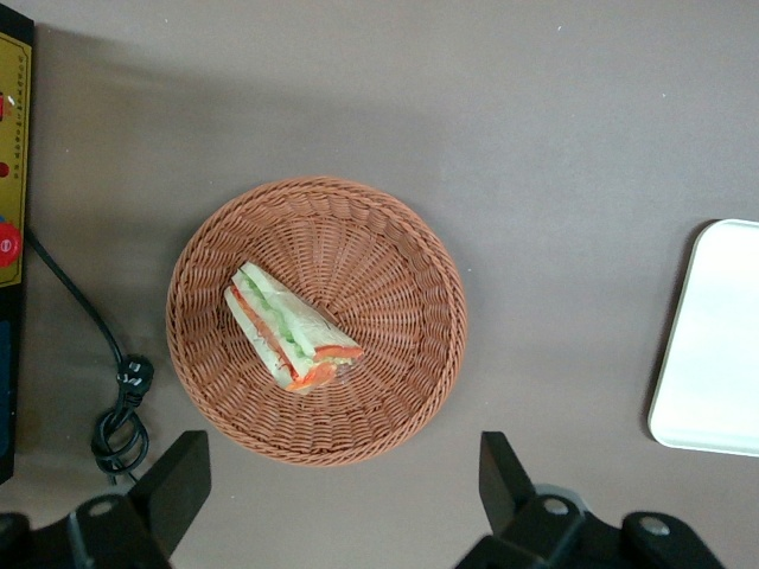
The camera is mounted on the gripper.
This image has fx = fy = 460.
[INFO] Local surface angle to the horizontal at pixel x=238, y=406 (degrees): 58°
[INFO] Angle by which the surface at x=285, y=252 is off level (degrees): 7°
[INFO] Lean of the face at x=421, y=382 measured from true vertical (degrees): 29°
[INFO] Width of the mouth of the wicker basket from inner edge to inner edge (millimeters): 273mm
